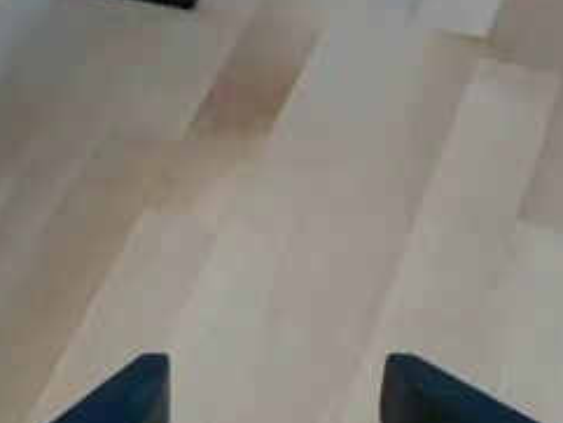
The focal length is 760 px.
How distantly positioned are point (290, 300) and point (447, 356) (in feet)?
0.26

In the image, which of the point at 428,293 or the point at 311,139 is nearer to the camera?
the point at 428,293

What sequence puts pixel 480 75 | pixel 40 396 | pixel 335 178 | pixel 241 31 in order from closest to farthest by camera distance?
pixel 40 396
pixel 335 178
pixel 480 75
pixel 241 31

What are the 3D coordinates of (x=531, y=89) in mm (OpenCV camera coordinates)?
(137, -66, 441)

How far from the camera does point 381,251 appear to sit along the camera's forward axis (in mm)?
392

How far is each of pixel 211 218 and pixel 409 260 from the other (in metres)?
0.11

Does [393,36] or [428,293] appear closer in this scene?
[428,293]

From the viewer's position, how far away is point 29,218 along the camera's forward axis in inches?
16.54

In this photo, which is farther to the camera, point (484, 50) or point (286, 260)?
point (484, 50)

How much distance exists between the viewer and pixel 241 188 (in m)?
0.42

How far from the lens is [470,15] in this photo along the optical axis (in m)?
0.47

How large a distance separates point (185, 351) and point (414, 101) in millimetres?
193

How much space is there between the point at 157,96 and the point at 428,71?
0.524 ft

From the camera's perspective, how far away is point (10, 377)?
1.208 feet

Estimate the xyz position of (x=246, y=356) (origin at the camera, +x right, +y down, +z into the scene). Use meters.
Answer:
(-0.018, 0.071, 0.366)

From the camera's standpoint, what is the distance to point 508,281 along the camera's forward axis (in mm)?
379

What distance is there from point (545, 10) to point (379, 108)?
0.393 feet

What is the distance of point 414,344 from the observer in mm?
364

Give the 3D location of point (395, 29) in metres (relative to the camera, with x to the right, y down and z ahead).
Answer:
(0.067, -0.109, 0.473)

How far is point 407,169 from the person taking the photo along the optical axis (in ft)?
1.37

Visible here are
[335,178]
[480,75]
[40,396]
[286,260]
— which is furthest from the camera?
[480,75]

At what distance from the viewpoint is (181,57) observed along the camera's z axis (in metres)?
0.47

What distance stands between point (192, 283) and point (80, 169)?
10.5 centimetres
